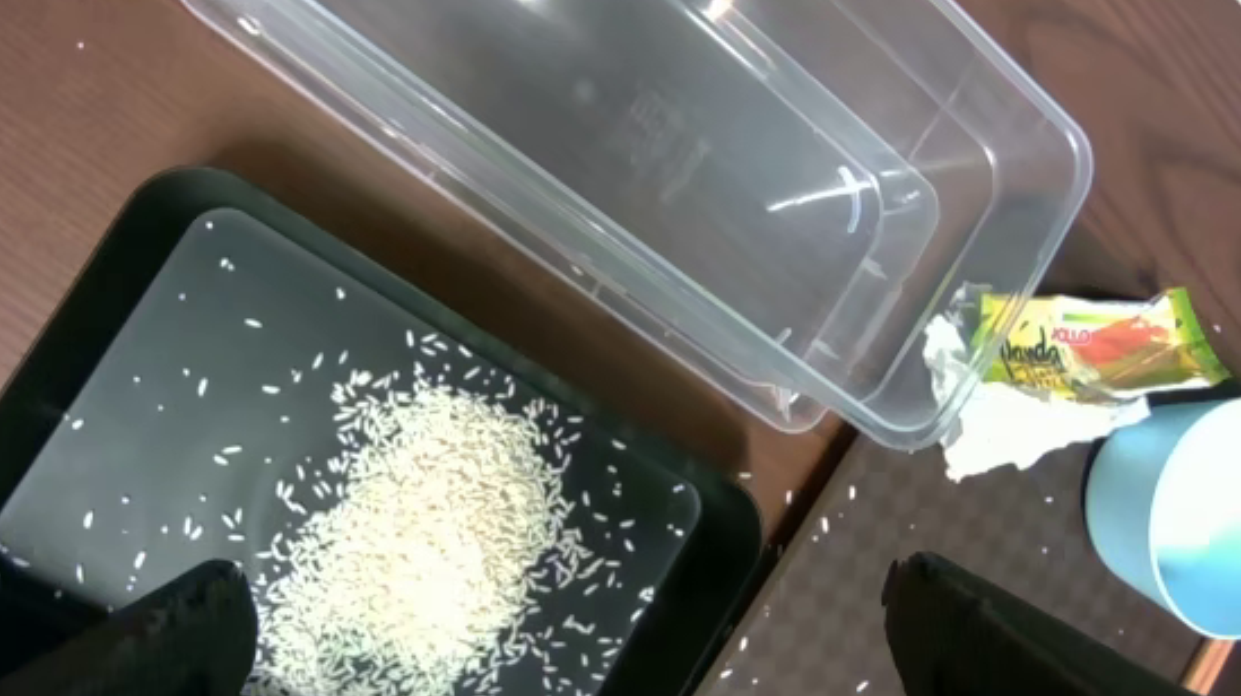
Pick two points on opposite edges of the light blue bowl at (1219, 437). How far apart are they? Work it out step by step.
Actual span ≈ 10.8 cm
Edge pixels: (1183, 405), (1183, 620)
Span in the image = 620 - 405 = 215 px
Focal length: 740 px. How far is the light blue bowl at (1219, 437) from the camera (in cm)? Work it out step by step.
Distance = focal length · actual span / span in the image = 740 · 10.8 / 215 = 37.2 cm
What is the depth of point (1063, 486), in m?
0.384
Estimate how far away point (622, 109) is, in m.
0.315
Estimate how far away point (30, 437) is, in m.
0.267
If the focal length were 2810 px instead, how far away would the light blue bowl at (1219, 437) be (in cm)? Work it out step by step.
Distance = focal length · actual span / span in the image = 2810 · 10.8 / 215 = 141.2 cm
